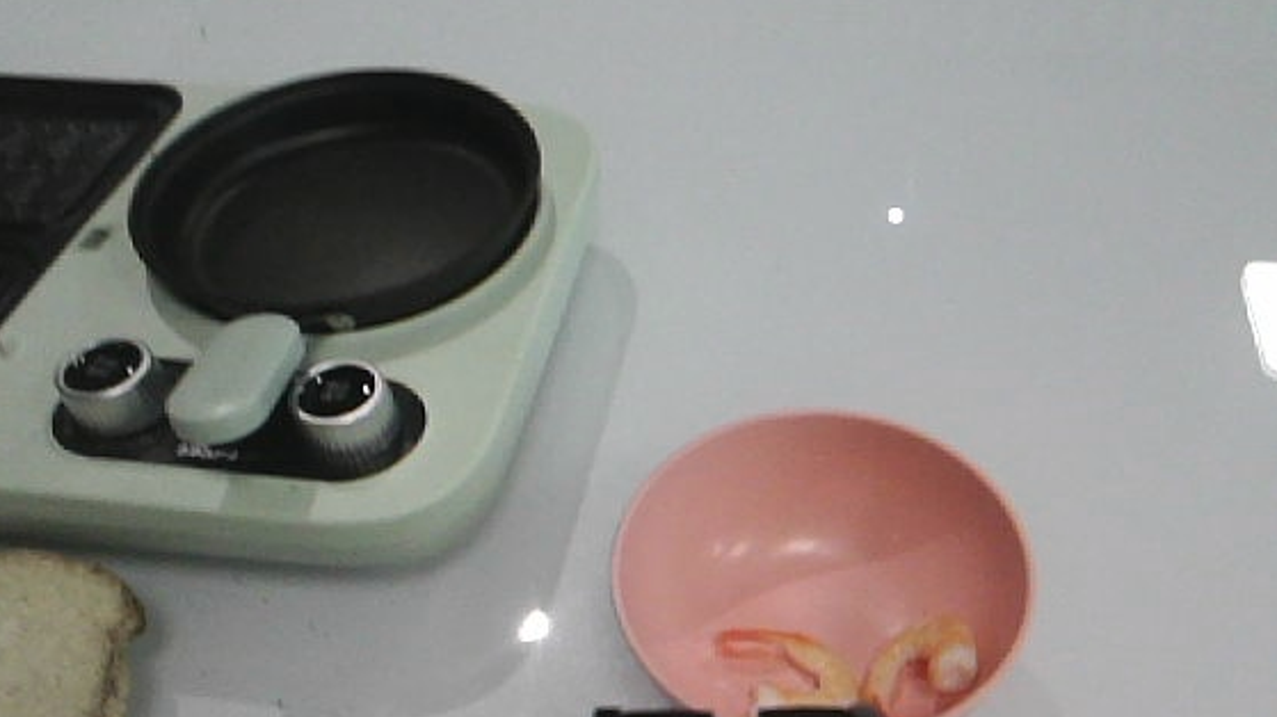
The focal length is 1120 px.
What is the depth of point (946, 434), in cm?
46.2
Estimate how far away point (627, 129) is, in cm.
61.2
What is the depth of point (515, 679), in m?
0.40
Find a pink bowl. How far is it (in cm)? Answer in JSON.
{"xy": [841, 528], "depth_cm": 40.9}
